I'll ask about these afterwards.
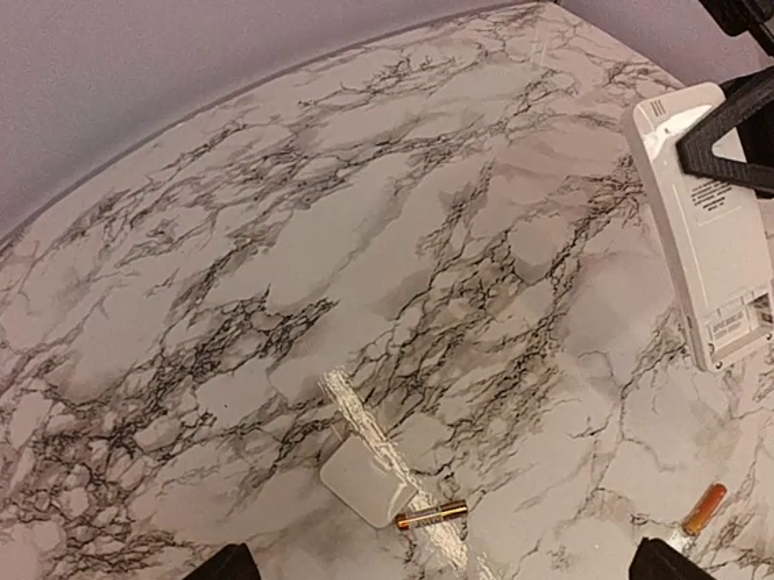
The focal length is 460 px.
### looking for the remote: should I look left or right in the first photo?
right

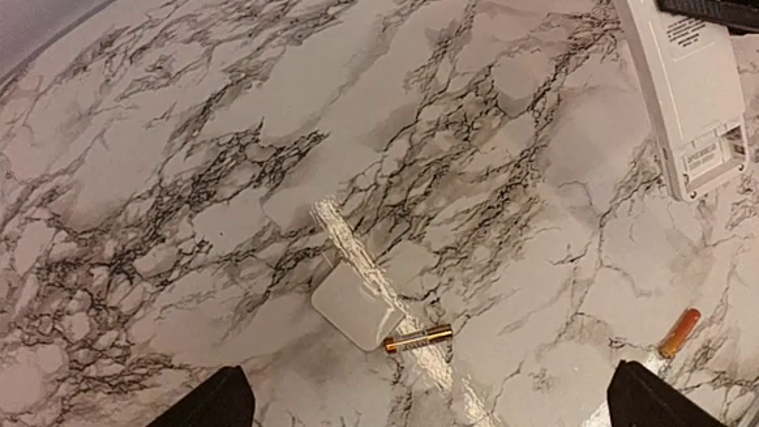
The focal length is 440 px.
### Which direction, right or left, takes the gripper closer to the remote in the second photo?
right

